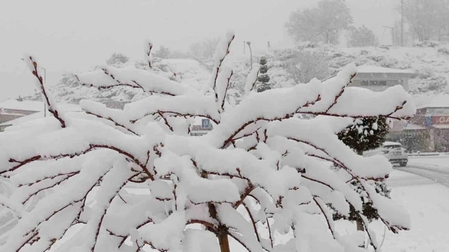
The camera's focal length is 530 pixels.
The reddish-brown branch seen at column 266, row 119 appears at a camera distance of 2.8 meters.
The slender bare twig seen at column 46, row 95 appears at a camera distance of 2.6 meters.
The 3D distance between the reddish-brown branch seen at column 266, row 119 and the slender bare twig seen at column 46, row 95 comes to 1.1 meters.
